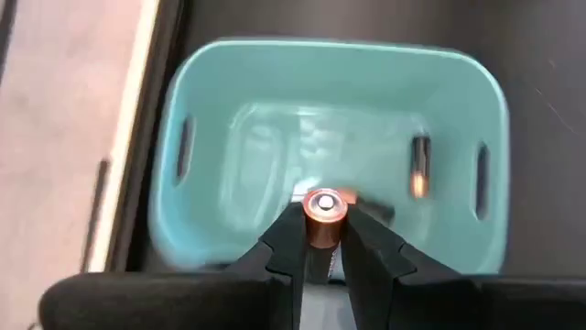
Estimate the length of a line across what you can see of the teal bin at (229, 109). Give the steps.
Real span: about 21.8 cm
Edges: (156, 153), (508, 158)
Span in pixels = sqrt((508 - 156)^2 + (158 - 153)^2) = 352 px
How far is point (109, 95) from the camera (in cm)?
29.4
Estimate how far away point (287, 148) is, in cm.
25.8
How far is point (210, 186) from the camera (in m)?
0.236
